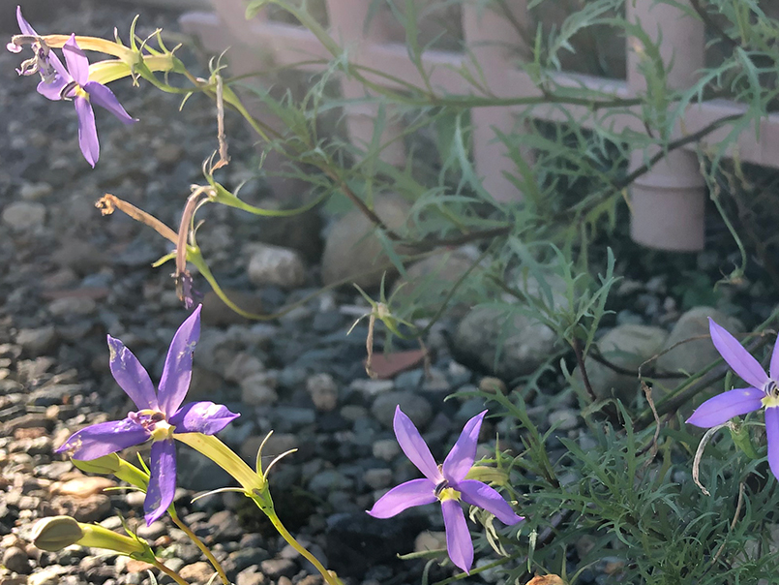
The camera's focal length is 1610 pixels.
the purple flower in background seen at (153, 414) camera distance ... 32.4 cm.
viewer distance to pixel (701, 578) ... 38.5 cm.
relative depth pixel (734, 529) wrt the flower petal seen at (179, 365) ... 5.9 cm.
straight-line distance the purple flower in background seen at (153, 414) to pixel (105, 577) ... 14.1 cm.
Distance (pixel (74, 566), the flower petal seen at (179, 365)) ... 14.9 cm.
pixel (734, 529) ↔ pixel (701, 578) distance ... 1.4 cm.
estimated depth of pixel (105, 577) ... 44.9 cm.
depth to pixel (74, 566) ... 45.1 cm.
